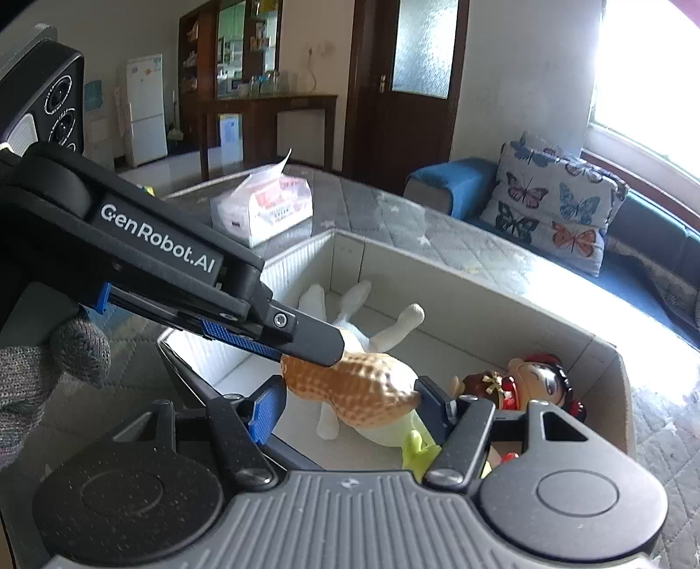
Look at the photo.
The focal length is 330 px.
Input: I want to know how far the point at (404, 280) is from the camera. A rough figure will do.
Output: 1 foot
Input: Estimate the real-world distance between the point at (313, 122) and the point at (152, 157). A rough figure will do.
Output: 8 feet
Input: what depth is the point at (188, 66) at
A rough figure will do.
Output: 10 feet
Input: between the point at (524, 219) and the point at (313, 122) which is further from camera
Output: the point at (313, 122)
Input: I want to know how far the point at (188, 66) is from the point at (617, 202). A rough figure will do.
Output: 16 feet
